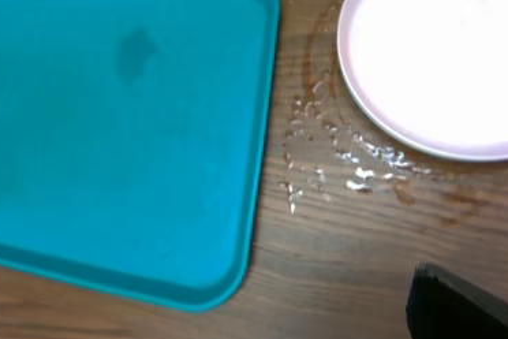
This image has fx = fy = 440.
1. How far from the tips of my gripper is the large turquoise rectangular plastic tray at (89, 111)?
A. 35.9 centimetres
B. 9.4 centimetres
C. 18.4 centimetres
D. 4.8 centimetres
A. 35.9 centimetres
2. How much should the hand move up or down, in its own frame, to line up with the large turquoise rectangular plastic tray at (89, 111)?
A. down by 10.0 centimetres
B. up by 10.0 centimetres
A. down by 10.0 centimetres
